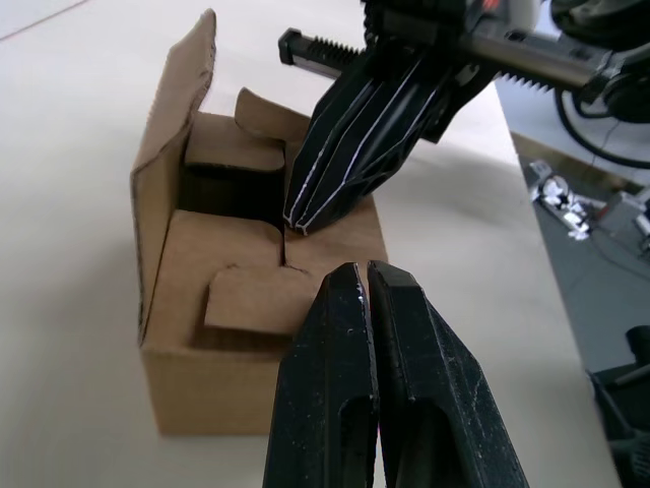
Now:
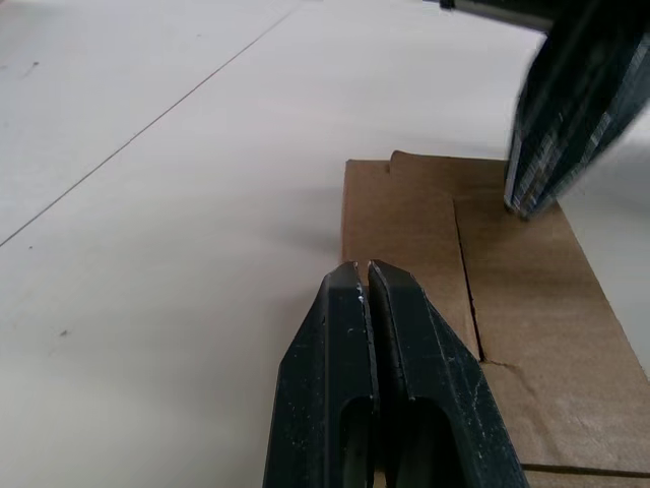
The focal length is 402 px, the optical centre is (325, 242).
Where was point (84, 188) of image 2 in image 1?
out of view
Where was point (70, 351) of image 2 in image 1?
out of view
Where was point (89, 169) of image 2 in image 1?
out of view
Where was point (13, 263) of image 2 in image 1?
out of view
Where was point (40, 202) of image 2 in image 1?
out of view
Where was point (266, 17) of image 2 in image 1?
out of view
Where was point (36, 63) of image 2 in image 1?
out of view
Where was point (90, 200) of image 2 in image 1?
out of view
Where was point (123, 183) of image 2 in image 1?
out of view
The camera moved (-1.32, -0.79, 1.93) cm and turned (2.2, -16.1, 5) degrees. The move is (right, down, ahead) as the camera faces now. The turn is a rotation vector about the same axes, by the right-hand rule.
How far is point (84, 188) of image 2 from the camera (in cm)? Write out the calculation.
Match in image 1: out of view, so can't triangulate
Estimated depth ≈ 21.4 cm
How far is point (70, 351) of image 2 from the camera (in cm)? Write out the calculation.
Match in image 1: out of view, so can't triangulate
Estimated depth ≈ 15.1 cm
